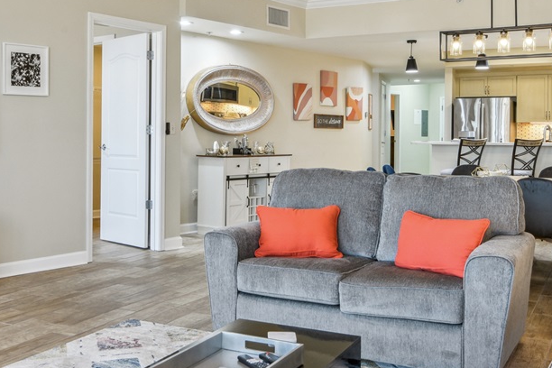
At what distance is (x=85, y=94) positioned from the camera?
5624 millimetres

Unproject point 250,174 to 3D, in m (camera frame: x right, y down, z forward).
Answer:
(-0.31, -0.12, 7.82)

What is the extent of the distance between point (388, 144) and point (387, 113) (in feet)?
2.03

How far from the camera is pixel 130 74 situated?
644 cm

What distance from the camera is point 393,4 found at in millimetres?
7574

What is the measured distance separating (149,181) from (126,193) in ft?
1.24

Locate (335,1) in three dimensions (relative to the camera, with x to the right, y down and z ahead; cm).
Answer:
(71, -218, 786)

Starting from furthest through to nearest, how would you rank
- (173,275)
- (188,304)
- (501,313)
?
(173,275), (188,304), (501,313)

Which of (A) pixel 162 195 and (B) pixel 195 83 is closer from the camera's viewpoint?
(A) pixel 162 195

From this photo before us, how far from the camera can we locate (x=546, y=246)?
697 centimetres

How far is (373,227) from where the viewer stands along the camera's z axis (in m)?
3.82

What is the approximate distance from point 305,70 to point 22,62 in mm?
5028

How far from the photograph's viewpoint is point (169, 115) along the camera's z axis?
21.0 feet

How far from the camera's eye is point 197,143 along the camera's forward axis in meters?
7.74

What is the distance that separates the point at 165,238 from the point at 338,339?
14.0ft

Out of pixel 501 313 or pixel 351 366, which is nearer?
pixel 351 366

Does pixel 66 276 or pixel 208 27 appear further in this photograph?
pixel 208 27

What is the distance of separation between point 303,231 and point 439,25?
4.44 m

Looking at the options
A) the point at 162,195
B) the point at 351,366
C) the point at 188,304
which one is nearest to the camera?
the point at 351,366

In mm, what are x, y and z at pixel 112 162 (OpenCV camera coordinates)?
(-1686, -220, 6736)

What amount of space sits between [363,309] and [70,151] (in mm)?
3308

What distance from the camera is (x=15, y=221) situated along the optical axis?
516 centimetres

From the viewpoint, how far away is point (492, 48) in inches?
331
